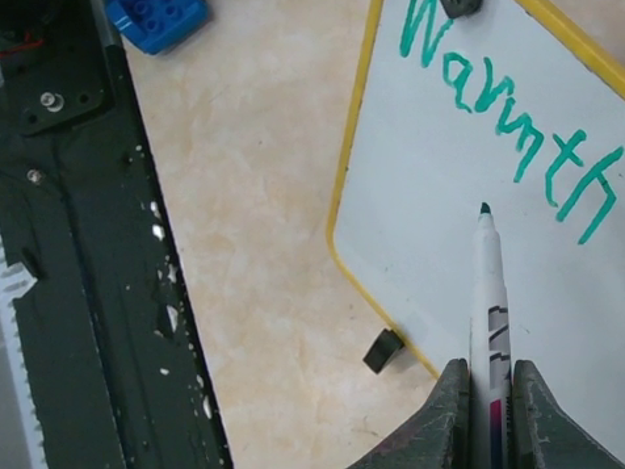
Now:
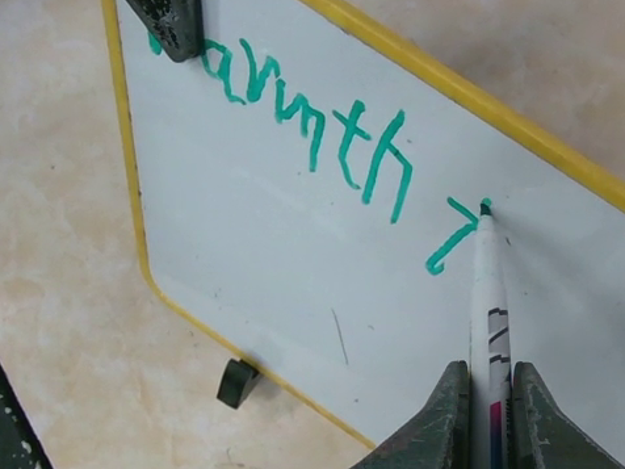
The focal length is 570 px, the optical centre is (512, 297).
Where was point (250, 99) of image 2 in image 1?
[476, 109]
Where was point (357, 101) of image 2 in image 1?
[580, 131]
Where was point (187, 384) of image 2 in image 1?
[338, 351]
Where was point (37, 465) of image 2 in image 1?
[205, 399]
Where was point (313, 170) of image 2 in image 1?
[517, 181]
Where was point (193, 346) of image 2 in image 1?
[350, 318]
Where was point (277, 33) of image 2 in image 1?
[523, 58]
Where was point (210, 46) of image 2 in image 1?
[455, 58]
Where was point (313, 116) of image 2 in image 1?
[532, 135]
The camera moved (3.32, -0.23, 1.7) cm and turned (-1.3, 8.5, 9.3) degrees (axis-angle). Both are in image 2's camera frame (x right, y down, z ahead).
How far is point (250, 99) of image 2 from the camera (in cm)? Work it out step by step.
In image 1: (476, 109)
Lens distortion: small
Without the rotation = (476, 109) rotated by (1.3, -8.5, -9.3) degrees = (357, 105)
Parallax in x = 357 - 250 = 107 px
Pixels from centre = 357 - 512 = -155 px
Depth = (focal length · move right - pixels from centre · move ahead) / parallax = (570 · 3.32 - (-155) · 1.7) / 107 = (1892.4 - (-263.5)) / 107 = 2155.9 / 107 = 20.1 cm
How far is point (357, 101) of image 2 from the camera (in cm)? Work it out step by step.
In image 1: (580, 131)
Lens distortion: small
Without the rotation = (580, 131) rotated by (1.3, -8.5, -9.3) degrees = (467, 115)
Parallax in x = 467 - 357 = 110 px
Pixels from centre = 467 - 512 = -45 px
Depth = (focal length · move right - pixels from centre · move ahead) / parallax = (570 · 3.32 - (-45) · 1.7) / 110 = (1892.4 - (-76.5)) / 110 = 1968.9 / 110 = 17.9 cm
